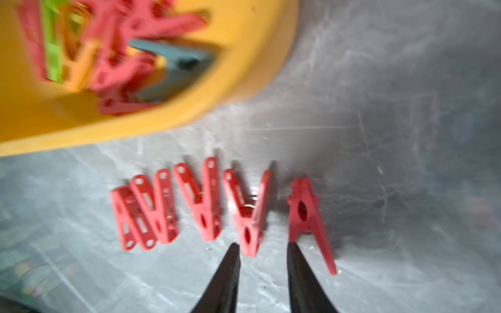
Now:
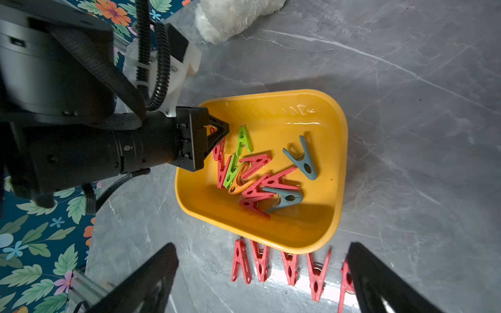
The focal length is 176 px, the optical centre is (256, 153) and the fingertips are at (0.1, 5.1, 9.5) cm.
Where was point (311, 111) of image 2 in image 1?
out of view
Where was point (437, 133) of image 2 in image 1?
out of view
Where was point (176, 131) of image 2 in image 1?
out of view
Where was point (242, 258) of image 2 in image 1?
[130, 215]
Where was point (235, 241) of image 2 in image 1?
[112, 191]
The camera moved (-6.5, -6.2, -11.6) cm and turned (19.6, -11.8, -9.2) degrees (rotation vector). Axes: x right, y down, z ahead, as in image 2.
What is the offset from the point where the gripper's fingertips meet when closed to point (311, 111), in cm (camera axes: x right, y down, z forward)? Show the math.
In image 1: out of view, so can't triangulate
Estimated depth ≈ 22.8 cm
Right of the camera ≈ 7.2 cm
Down from the camera ≈ -5.0 cm
Offset = (right, down, depth) − fingertips = (7.2, -5.0, 22.8) − (0.1, 5.1, 9.5) = (7.1, -10.1, 13.3) cm
If I closed now, would that point be between the fingertips? no
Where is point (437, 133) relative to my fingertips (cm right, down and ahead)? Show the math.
In image 1: out of view, so can't triangulate
Estimated depth ≈ 18.5 cm
Right of the camera ≈ 19.2 cm
Down from the camera ≈ -2.0 cm
Offset = (right, down, depth) − fingertips = (19.2, -2.0, 18.5) − (0.1, 5.1, 9.5) = (19.1, -7.1, 9.0) cm
If I closed now, would that point be between the fingertips? no
